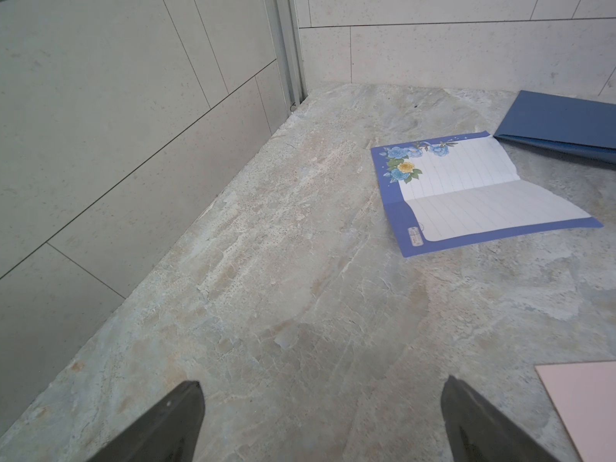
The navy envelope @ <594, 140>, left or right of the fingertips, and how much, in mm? That's 264 mm to the right.
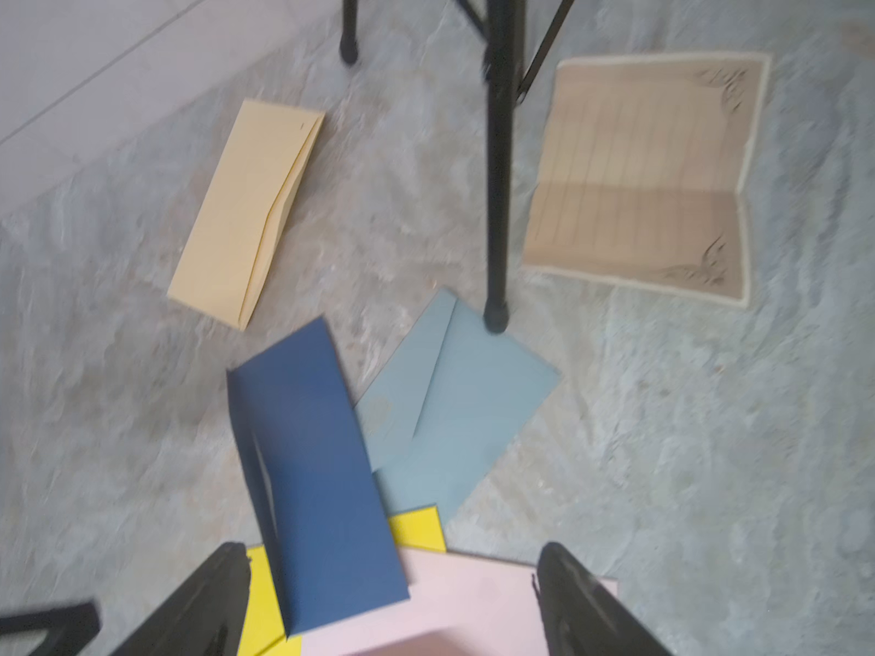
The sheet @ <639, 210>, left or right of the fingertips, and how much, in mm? That's 183 mm to the right.
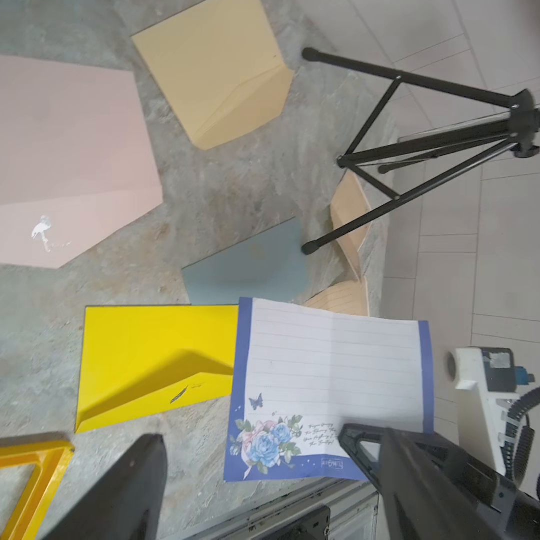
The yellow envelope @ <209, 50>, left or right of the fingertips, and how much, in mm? That's 78 mm to the left.
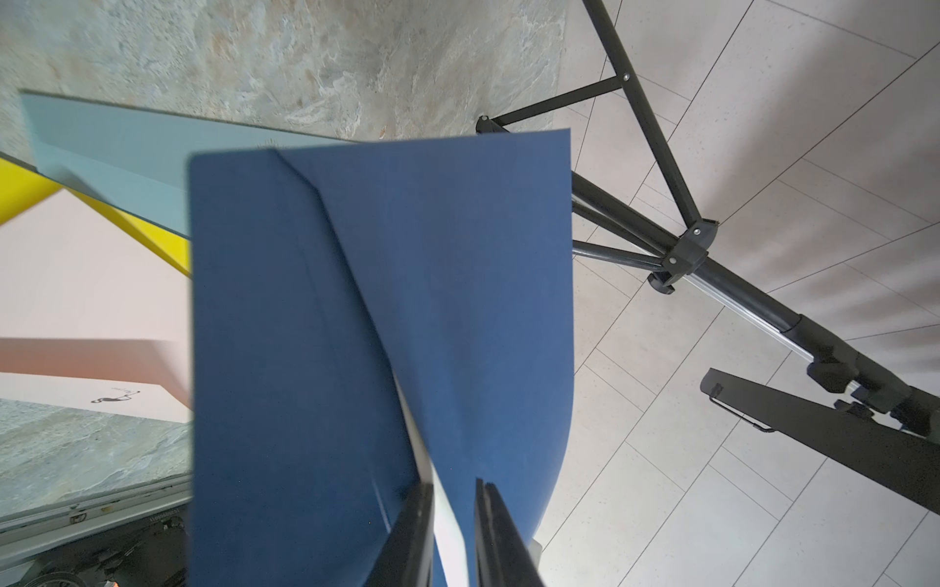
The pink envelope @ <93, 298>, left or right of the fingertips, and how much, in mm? That's 221 mm to the left.
